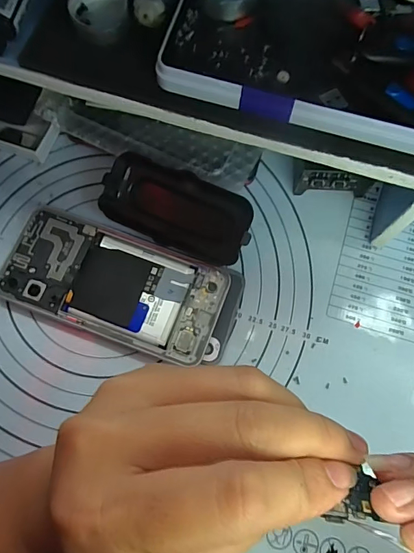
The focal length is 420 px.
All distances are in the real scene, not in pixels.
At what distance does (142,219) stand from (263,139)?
0.11 meters

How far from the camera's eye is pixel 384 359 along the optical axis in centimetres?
30.4

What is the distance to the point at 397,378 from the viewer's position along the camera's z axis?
0.985 feet

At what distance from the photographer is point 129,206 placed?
1.055ft

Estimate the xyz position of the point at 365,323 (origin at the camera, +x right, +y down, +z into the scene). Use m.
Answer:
(0.118, 0.036, 0.311)

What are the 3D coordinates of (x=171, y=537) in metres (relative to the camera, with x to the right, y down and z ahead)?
(-0.009, 0.069, 0.108)

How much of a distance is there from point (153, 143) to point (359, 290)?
19.4cm

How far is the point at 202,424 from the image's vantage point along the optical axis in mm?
128

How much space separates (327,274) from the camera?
0.32 meters

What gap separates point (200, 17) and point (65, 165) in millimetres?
151

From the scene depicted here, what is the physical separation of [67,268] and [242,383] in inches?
8.04

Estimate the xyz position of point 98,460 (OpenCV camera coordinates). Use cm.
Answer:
(-3.2, 5.5, 12.2)

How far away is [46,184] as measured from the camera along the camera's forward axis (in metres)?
0.34

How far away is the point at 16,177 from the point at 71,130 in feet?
0.19

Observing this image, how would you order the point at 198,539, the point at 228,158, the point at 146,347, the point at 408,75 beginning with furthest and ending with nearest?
the point at 228,158 → the point at 146,347 → the point at 408,75 → the point at 198,539

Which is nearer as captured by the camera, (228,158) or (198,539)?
(198,539)

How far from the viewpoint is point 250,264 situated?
321 millimetres

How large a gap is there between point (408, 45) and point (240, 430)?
22.2 centimetres

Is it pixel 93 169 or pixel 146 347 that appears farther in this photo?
pixel 93 169

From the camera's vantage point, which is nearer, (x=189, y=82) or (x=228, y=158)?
(x=189, y=82)

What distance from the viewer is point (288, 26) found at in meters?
0.25

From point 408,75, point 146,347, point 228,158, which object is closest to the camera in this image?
point 408,75

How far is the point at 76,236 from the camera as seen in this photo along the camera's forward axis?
0.32m
